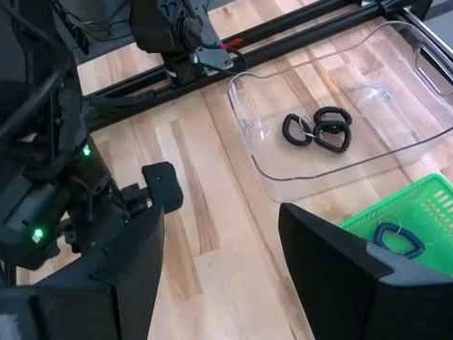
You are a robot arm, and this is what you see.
Suppose the green bin at [440, 222] gets bumped leftward in the photo. Does that move it toward the centre?
yes

Turned upside down by a half turn, would the image show the green bin at [440, 222] in its right half?
no

Which way, right or left, should the robot turn its wrist to bring the dark keychain to the middle of the picture?
right

